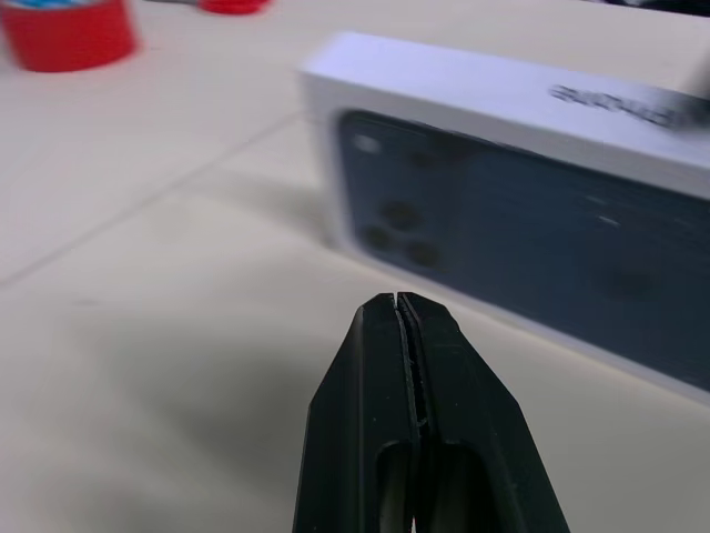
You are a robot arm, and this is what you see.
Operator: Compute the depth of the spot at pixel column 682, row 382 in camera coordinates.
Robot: The spot at pixel column 682, row 382 sits about 14.4cm away.
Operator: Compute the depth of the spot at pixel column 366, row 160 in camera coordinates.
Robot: The spot at pixel column 366, row 160 sits about 14.9cm away.
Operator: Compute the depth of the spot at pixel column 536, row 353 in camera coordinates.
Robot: The spot at pixel column 536, row 353 sits about 15.8cm away.
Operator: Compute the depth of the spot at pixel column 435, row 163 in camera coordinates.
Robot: The spot at pixel column 435, row 163 sits about 13.5cm away.
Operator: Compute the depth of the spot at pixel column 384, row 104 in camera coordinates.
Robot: The spot at pixel column 384, row 104 sits about 13.1cm away.
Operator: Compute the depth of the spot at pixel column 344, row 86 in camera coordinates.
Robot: The spot at pixel column 344, row 86 sits about 13.4cm away.
